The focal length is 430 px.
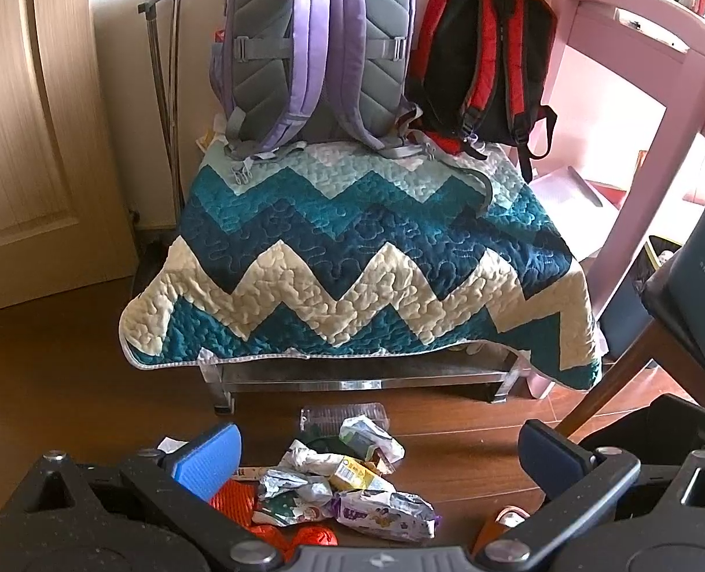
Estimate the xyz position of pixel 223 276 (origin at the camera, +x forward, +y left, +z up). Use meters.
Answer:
(0.535, 0.164, 0.014)

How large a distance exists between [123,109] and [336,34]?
1.639ft

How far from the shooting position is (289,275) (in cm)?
54.4

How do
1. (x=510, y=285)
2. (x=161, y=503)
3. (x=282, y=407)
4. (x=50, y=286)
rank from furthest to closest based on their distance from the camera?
(x=50, y=286), (x=282, y=407), (x=510, y=285), (x=161, y=503)

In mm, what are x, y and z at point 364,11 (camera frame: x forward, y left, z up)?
(575, -12, 427)

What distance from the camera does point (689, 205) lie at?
0.911 m

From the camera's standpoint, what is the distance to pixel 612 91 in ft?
2.734

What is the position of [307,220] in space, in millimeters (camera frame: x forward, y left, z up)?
(611, 65, 93)

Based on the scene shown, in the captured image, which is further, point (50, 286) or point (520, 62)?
point (50, 286)

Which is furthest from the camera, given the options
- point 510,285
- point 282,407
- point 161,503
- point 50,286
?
point 50,286

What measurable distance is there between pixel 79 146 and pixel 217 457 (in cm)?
93.3

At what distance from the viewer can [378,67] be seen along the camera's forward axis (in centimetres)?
67.2

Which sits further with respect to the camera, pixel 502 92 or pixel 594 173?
pixel 594 173

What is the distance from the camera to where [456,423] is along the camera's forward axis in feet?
2.645

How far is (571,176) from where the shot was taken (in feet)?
3.187

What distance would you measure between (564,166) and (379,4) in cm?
66.1

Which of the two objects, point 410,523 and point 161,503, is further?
point 410,523

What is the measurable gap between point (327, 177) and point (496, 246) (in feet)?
0.960

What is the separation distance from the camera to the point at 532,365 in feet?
2.345

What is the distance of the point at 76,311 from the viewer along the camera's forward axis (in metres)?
0.946

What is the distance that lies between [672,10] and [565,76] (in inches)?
17.06

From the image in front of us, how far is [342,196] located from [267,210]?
0.391ft

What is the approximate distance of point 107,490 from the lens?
74 millimetres
